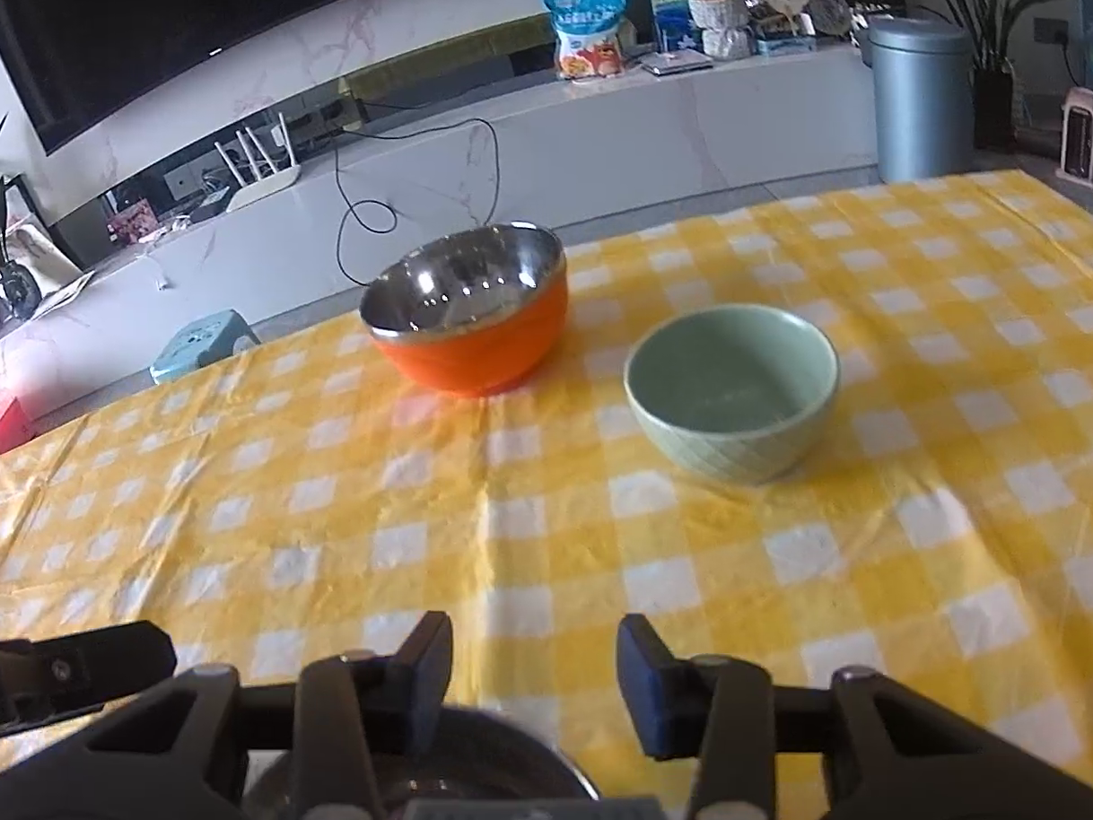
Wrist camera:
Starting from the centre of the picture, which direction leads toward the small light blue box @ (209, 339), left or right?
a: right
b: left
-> b
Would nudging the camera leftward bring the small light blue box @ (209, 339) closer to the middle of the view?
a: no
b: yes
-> b
